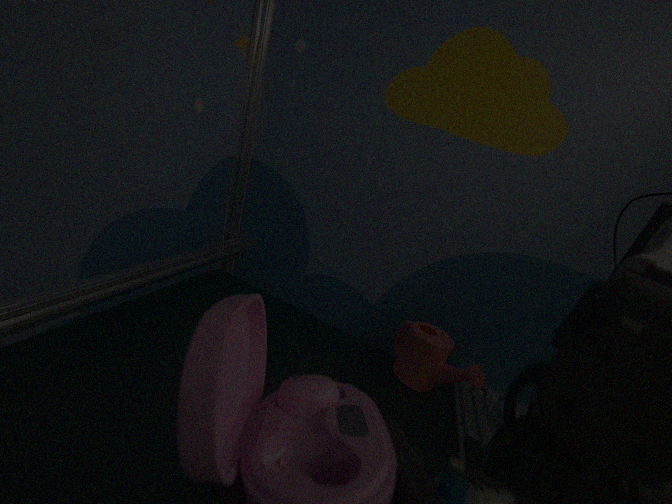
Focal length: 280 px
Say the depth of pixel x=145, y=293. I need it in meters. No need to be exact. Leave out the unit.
0.59
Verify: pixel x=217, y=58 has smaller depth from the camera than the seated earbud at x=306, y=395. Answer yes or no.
no
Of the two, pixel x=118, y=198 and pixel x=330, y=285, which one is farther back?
pixel x=330, y=285
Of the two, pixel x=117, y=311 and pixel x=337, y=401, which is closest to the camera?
pixel x=337, y=401
